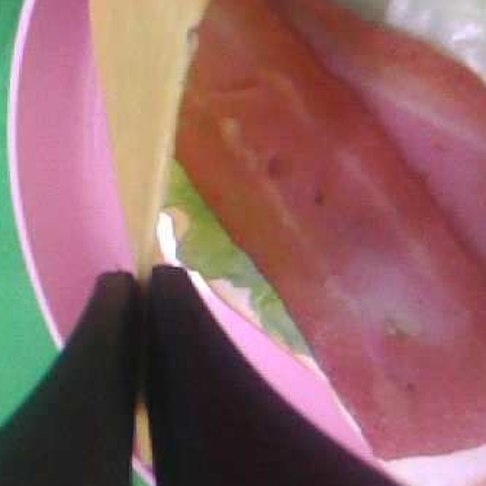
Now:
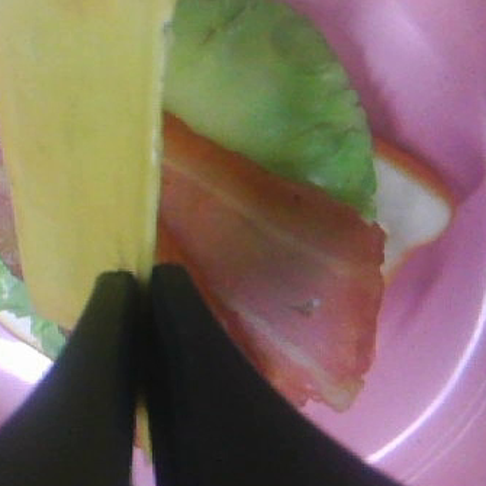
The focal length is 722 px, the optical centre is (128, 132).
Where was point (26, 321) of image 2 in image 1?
[245, 291]
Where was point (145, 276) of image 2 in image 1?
on the gripper
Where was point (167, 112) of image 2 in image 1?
[455, 62]
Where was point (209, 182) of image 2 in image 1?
out of view
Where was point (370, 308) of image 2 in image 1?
out of view
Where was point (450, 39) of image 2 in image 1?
out of view
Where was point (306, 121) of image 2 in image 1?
out of view
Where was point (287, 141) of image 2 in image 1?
out of view
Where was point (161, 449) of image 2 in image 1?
on the gripper
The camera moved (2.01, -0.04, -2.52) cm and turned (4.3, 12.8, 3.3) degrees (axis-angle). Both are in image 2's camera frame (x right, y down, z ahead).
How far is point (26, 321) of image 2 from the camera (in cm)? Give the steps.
In image 1: (245, 291)
Lens distortion: small
Without the rotation = (245, 291) rotated by (-4.3, -12.8, -3.3) degrees = (94, 344)
Shift in x = 94 − 26 = 68 px
Pixels from centre = 94 − 128 = -34 px
Depth = (focal length × move right − pixels from centre × move ahead) ÷ shift = (722 × 2.01 − (-34) × (-2.52)) ÷ 68 = (1451.22 − 85.68) ÷ 68 = 1365.54 ÷ 68 = 20.1 cm
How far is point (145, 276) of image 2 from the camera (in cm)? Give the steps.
In image 1: it moves with the camera, so can't triangulate
Estimated depth ≈ 11.3 cm
